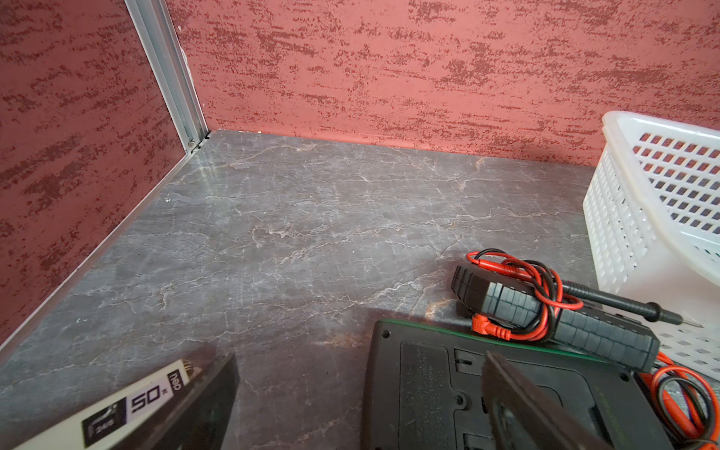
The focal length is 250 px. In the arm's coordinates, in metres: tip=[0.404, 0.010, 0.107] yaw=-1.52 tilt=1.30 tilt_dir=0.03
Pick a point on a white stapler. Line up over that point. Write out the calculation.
White stapler: at (116, 409)
Spot straight below the gripper: (345, 427)
Gap right in the picture ~ -0.116 m
Gap up in the picture ~ -0.002 m
Picture right, in the arm's axes = (cos(yaw), sin(yaw)) = (cos(-1.52), sin(-1.52)) = (0.051, -0.999)
Picture up, in the arm's axes = (-sin(yaw), cos(yaw)) = (0.999, 0.051)
Move = gap right * picture right + gap up * picture up = -0.116 * (0.051, -0.999) + (-0.002) * (0.999, 0.051) = (-0.008, 0.116) m
Target = tip + move = (0.404, 0.010) + (-0.008, 0.116) = (0.396, 0.126) m
Distance to move = sqrt((-0.008)**2 + 0.116**2) = 0.116 m
Lined up before moving (within 0.02 m)? 0.116 >= 0.02, so no
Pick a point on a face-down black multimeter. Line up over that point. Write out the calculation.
Face-down black multimeter: at (448, 389)
Spot straight below the gripper: (345, 427)
Gap right in the picture ~ 0.061 m
Gap up in the picture ~ 0.013 m
Picture right, in the arm's axes = (cos(yaw), sin(yaw)) = (cos(-1.52), sin(-1.52)) = (0.051, -0.999)
Picture up, in the arm's axes = (-sin(yaw), cos(yaw)) = (0.999, 0.051)
Move = gap right * picture right + gap up * picture up = 0.061 * (0.051, -0.999) + 0.013 * (0.999, 0.051) = (0.016, -0.060) m
Target = tip + move = (0.404, 0.010) + (0.016, -0.060) = (0.420, -0.050) m
Distance to move = sqrt(0.016**2 + (-0.060)**2) = 0.062 m
Lined up before moving (within 0.02 m)? 0.062 >= 0.02, so no
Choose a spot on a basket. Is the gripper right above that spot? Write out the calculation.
Basket: at (623, 218)
Spot straight below the gripper: (345, 427)
Gap right in the picture ~ 0.219 m
Gap up in the picture ~ 0.119 m
Picture right, in the arm's axes = (cos(yaw), sin(yaw)) = (cos(-1.52), sin(-1.52)) = (0.051, -0.999)
Picture up, in the arm's axes = (-sin(yaw), cos(yaw)) = (0.999, 0.051)
Move = gap right * picture right + gap up * picture up = 0.219 * (0.051, -0.999) + 0.119 * (0.999, 0.051) = (0.130, -0.213) m
Target = tip + move = (0.404, 0.010) + (0.130, -0.213) = (0.534, -0.203) m
Distance to move = sqrt(0.130**2 + (-0.213)**2) = 0.250 m
Lined up (within 0.02 m)? 0.250 >= 0.02, so no
